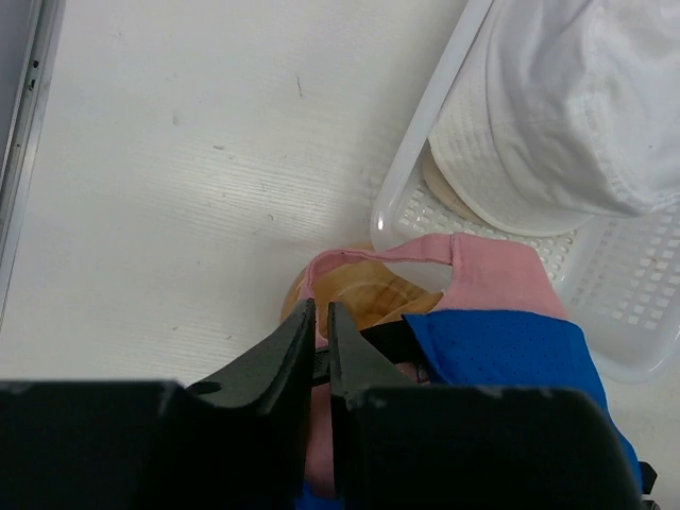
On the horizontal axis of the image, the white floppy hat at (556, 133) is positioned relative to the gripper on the right.
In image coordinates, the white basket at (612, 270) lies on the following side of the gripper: right.
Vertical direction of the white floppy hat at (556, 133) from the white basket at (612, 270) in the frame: up
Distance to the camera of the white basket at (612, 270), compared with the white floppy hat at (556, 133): farther.
